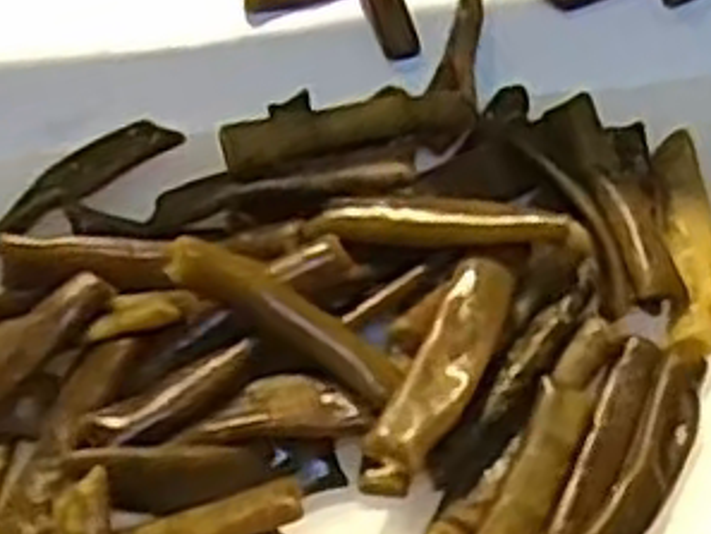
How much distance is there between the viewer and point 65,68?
0.547 metres

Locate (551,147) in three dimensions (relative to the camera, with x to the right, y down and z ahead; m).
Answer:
(0.068, -0.041, 0.471)

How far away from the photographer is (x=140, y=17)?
1.822 feet

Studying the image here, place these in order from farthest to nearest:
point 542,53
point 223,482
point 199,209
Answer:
point 542,53 > point 199,209 > point 223,482

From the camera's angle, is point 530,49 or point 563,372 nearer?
point 563,372

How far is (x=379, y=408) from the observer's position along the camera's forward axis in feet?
1.369

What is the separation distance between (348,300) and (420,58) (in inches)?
5.16

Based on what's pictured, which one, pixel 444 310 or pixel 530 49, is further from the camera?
pixel 530 49

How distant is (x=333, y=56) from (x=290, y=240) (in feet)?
0.379

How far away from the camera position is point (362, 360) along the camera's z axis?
1.381 ft

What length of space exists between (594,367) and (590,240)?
4.3cm

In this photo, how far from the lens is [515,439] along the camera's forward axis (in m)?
0.422

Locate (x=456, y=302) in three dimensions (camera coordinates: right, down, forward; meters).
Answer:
(0.032, 0.011, 0.428)

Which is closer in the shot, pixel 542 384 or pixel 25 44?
pixel 542 384

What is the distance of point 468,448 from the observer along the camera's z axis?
0.416 metres

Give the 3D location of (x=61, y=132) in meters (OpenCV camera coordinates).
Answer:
(-0.112, -0.051, 0.532)

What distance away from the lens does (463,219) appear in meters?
0.441

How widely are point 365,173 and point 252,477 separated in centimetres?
10.8

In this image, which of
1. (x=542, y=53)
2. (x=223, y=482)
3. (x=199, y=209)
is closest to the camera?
(x=223, y=482)

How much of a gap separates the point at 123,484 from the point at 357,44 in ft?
0.698

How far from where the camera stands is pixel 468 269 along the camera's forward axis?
0.439 m

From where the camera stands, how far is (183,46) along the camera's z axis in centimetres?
54.9

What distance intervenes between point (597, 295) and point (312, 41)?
16.7 cm
